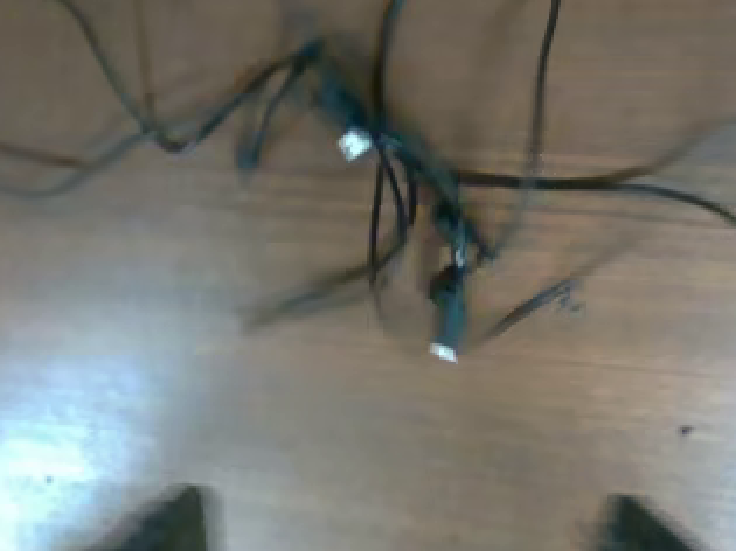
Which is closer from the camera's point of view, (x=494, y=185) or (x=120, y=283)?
(x=494, y=185)

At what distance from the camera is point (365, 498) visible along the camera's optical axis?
0.432 metres

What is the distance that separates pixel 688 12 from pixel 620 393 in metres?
0.180

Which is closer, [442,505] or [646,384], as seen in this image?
[646,384]

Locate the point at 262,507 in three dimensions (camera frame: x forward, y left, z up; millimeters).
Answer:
(458, 61, -137)

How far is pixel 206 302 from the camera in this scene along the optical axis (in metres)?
0.437

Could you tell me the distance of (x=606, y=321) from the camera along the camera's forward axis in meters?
0.361

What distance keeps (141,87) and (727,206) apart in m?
0.306

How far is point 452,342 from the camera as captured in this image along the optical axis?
0.389m

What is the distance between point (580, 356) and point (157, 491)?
0.277 metres

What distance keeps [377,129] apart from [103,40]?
164mm

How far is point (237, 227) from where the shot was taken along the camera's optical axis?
41.8cm

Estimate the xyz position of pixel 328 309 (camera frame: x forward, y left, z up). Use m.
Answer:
(0.411, 0.021, -0.018)

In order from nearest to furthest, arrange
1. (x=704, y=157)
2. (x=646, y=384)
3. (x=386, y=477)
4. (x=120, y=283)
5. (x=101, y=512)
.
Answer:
(x=704, y=157), (x=646, y=384), (x=386, y=477), (x=120, y=283), (x=101, y=512)

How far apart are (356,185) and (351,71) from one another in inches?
2.25

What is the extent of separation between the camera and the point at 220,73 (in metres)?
0.399

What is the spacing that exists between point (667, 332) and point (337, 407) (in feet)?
0.589

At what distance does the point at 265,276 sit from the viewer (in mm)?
419

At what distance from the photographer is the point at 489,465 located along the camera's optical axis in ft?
1.316

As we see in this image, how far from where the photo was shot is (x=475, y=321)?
38.4 cm

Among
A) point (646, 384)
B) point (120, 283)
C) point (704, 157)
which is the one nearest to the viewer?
point (704, 157)

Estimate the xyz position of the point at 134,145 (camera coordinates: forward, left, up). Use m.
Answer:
(0.428, 0.129, 0.072)
